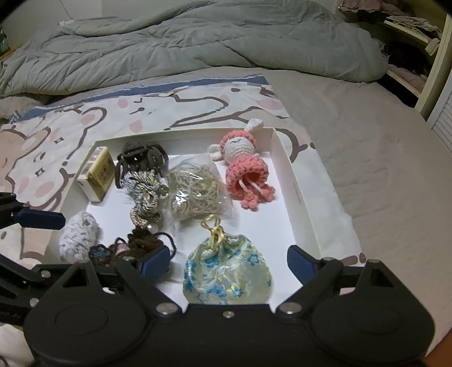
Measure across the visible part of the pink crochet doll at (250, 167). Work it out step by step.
Actual size ≈ 11.3 cm
Opposite edges: (232, 131), (268, 201)
Size in the image = √((268 - 232)² + (201 - 131)²) = 79 px
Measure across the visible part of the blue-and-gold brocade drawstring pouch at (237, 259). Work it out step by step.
Actual size ≈ 8.0 cm
Opposite edges: (188, 258), (265, 261)
Size in the image = √((265 - 188)² + (261 - 258)²) = 77 px
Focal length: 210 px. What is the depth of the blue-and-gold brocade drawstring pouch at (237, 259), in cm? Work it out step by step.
Depth = focal length × actual size / size in the image = 210 × 8.0 / 77 = 21.8 cm
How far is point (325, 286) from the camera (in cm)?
6.5
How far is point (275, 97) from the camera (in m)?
0.486
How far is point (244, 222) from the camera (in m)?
0.270
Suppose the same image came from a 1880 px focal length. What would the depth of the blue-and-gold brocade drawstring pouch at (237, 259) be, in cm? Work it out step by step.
Depth = focal length × actual size / size in the image = 1880 × 8.0 / 77 = 195.3 cm
